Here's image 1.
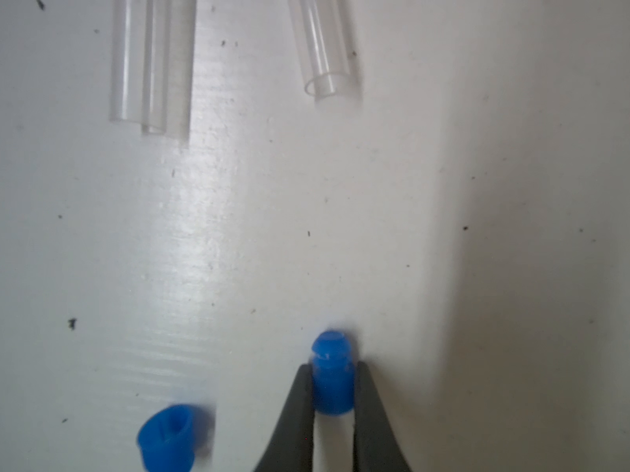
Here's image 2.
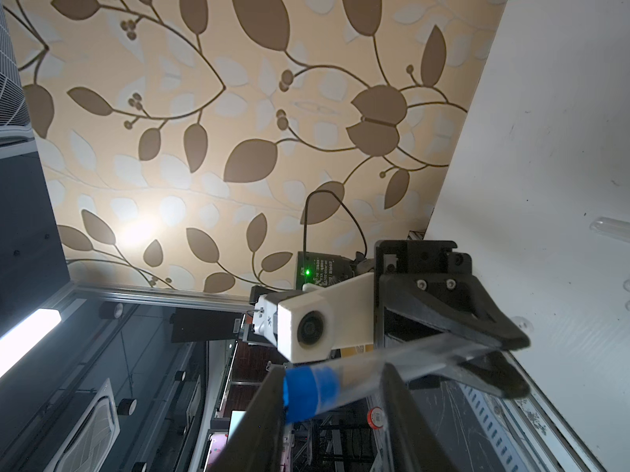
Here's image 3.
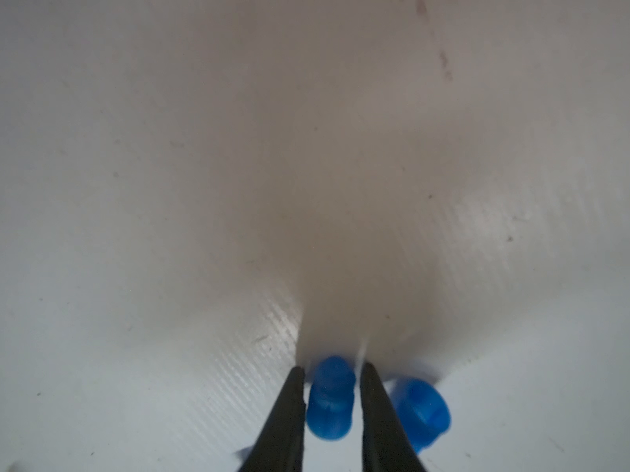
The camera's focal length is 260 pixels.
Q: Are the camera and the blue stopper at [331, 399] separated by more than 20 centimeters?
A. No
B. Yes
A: A
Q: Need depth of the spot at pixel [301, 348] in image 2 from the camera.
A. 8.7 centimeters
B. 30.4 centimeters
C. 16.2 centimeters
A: C
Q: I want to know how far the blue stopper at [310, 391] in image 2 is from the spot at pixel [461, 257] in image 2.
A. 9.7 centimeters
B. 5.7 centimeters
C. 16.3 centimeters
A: C
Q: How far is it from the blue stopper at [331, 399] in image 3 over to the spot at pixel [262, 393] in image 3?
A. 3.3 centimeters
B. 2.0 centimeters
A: A
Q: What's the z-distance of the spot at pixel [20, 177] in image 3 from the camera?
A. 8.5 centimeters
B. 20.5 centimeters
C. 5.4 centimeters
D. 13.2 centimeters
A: A
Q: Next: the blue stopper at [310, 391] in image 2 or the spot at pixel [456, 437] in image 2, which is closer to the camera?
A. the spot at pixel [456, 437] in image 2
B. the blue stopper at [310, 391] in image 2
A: B
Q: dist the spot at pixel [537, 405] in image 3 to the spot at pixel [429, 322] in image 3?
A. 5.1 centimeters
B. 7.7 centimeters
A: A
